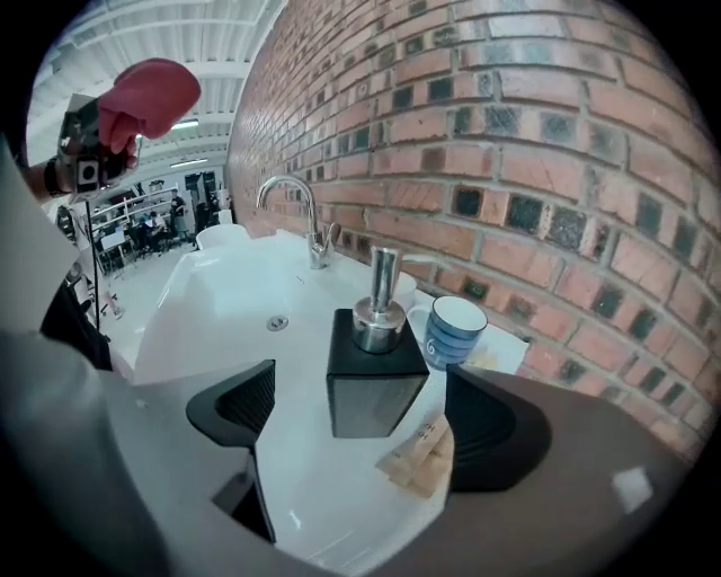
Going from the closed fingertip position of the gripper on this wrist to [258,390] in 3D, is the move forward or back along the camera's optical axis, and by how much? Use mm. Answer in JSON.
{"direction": "back", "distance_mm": 45}

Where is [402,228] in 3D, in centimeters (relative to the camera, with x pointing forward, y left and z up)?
(32.7, -9.2, 11.0)

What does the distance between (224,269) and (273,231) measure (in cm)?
56.4

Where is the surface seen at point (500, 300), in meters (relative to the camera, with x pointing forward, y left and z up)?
(0.221, -0.226, -0.028)

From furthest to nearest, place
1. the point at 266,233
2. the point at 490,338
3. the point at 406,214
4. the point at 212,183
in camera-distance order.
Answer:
the point at 212,183 → the point at 266,233 → the point at 406,214 → the point at 490,338

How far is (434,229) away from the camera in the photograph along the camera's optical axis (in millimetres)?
277

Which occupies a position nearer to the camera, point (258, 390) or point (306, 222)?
point (258, 390)

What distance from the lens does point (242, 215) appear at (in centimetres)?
211.5

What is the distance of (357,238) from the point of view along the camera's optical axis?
43.8 cm

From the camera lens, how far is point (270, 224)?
1.05m

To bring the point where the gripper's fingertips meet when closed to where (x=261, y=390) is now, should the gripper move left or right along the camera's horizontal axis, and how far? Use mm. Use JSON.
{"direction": "left", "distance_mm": 37}

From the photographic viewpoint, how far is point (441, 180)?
0.784 feet

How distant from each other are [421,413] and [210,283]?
2.345ft

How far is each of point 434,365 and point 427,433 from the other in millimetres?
111

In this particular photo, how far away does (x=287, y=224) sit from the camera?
0.80m

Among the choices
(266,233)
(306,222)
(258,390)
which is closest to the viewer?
(258,390)

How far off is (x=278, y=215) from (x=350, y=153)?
2.208 ft

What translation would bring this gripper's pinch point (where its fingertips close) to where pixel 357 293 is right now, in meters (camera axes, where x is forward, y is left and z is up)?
(0.278, -0.008, 0.028)

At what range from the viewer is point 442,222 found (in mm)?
262

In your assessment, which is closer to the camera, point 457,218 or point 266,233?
point 457,218

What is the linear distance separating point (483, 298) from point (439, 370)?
137 millimetres

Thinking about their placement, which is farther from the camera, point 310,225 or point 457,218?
point 310,225

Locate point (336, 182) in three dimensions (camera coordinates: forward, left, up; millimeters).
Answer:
(434, 58, 282)

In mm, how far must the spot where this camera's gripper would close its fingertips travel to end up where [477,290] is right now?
253

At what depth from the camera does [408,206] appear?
0.988ft

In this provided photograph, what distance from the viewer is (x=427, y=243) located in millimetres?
297

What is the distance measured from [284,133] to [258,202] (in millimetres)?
556
